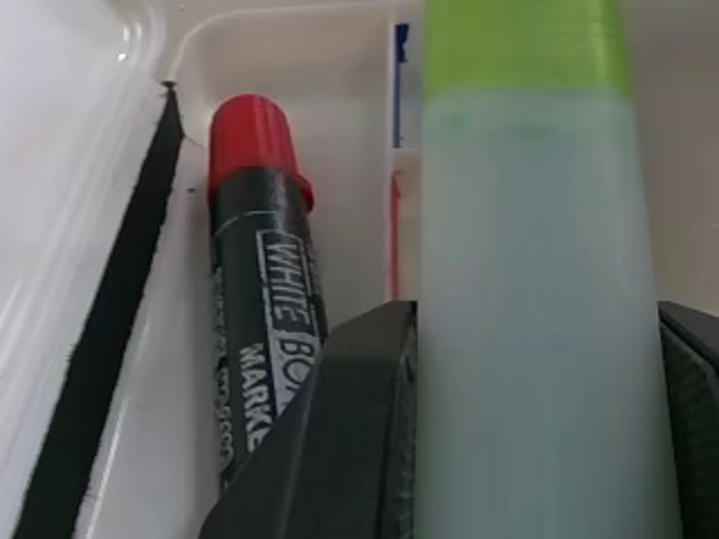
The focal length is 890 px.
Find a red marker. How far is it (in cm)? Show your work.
Location: (264, 299)
Edges: (213, 290), (319, 286)
Span in pixels = sqrt((319 - 213)**2 + (290 - 286)**2) = 106 px
True span ~ 1.7 cm
Depth = focal length * true span / span in pixels = 890 * 1.7 / 106 = 14.3 cm
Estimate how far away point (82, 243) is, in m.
0.152
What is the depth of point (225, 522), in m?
0.063
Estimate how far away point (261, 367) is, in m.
0.131
